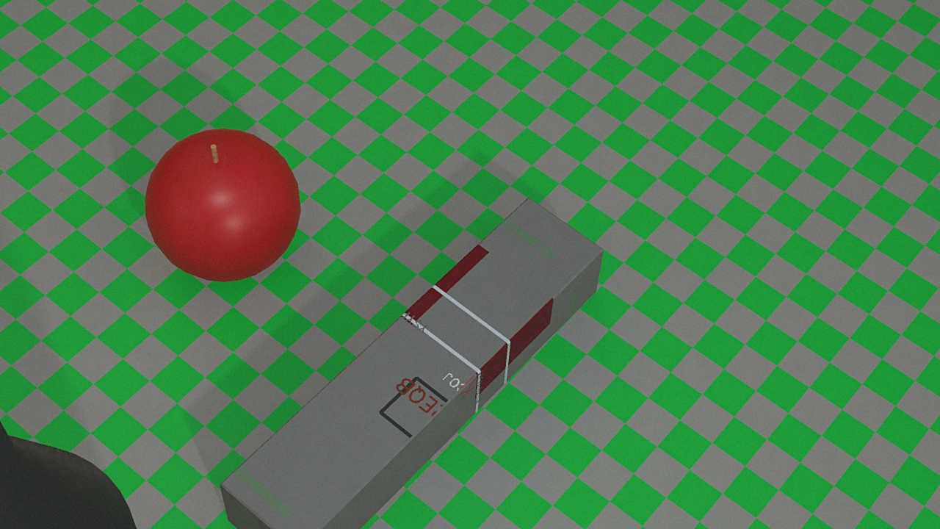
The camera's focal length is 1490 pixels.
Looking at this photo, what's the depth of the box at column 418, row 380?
64.4 centimetres
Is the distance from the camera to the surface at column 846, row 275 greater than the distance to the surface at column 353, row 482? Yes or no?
yes
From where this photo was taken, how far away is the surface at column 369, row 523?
64.5 centimetres
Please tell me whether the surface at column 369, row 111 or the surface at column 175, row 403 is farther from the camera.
the surface at column 369, row 111
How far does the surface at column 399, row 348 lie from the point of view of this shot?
65.3 centimetres
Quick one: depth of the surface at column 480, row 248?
68.5 centimetres
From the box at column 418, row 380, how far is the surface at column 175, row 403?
11.6 centimetres
